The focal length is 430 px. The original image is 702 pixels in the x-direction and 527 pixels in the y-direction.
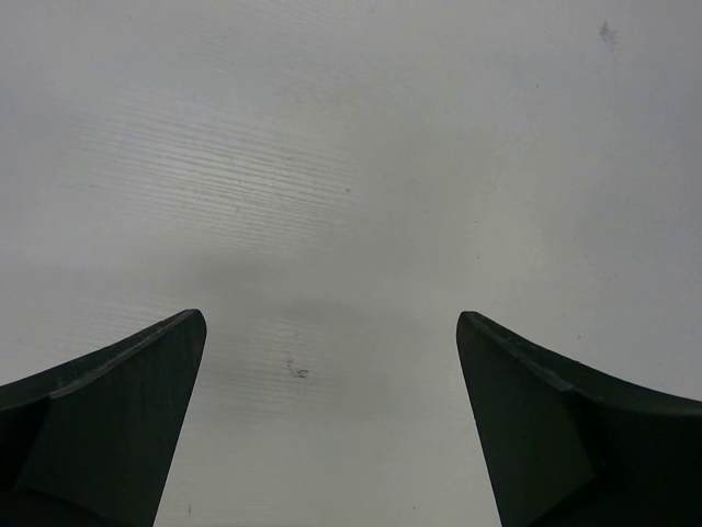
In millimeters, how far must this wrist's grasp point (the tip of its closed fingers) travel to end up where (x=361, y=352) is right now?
161

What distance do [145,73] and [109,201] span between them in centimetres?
8.0

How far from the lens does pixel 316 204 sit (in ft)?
0.944

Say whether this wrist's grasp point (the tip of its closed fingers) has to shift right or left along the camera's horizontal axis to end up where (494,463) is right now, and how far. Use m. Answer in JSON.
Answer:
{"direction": "right", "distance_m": 0.045}

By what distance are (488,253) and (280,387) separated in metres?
0.181

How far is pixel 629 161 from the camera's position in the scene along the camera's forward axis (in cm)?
35.0

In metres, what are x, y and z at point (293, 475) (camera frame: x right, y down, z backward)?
(-0.037, 0.144, -0.299)

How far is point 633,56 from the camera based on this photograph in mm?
343

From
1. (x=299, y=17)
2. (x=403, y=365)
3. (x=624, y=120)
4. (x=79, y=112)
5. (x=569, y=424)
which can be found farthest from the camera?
(x=624, y=120)

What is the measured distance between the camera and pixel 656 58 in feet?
1.143

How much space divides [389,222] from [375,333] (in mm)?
79

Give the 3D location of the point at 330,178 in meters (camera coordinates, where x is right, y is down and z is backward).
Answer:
(-0.011, -0.062, -0.289)

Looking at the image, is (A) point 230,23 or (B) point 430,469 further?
(B) point 430,469

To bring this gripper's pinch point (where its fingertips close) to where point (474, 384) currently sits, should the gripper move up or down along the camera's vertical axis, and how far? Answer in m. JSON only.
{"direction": "down", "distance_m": 0.018}

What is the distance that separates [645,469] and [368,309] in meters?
0.246

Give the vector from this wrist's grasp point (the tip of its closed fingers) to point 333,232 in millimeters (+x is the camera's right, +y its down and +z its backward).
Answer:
(-3, -43, -143)

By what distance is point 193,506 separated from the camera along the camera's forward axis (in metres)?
0.284

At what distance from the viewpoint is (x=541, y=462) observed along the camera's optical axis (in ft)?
0.288

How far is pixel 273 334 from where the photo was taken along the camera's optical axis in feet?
0.944

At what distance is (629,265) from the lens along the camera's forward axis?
1.176 feet

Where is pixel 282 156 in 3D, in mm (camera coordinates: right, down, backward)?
(-42, -74, -280)

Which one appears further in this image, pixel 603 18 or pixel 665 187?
pixel 665 187

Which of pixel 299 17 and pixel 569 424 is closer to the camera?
pixel 569 424

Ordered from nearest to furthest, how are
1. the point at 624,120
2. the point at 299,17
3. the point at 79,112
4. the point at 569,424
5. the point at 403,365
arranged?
the point at 569,424, the point at 79,112, the point at 299,17, the point at 403,365, the point at 624,120

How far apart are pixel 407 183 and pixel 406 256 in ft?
0.168

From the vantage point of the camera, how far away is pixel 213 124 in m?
0.268

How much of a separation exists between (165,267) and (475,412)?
0.210m
